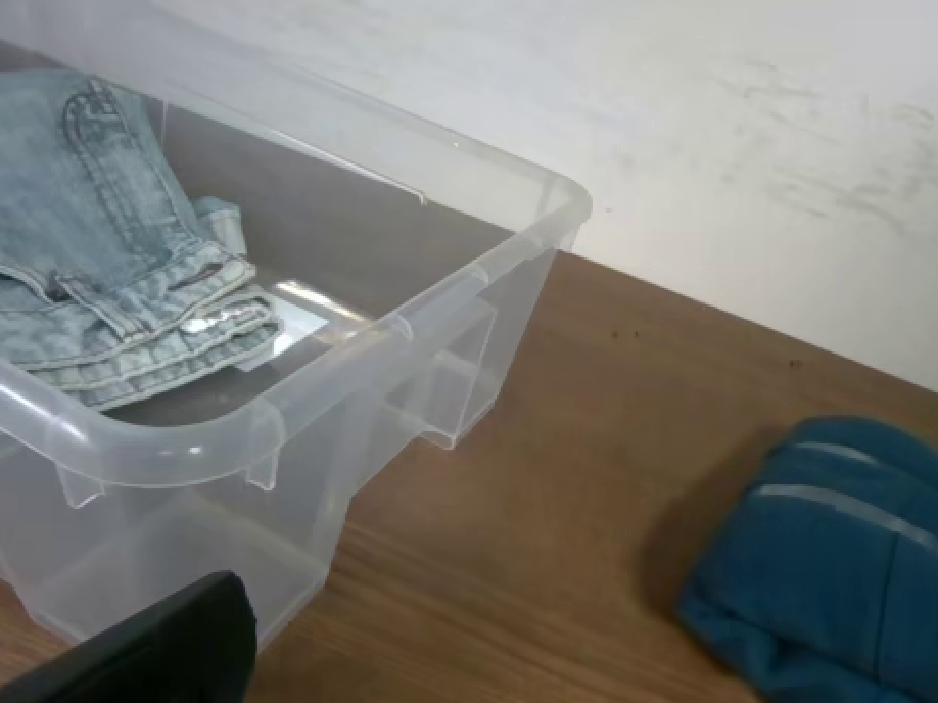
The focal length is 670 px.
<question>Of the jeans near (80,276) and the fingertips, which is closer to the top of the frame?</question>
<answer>The jeans near (80,276).</answer>
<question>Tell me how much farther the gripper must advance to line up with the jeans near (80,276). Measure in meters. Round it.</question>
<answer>0.25 m.</answer>
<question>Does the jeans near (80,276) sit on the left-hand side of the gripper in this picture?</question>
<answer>Yes.</answer>
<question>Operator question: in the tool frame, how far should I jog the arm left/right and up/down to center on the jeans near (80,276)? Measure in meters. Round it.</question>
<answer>Left: 0.25 m, down: 0.03 m.</answer>
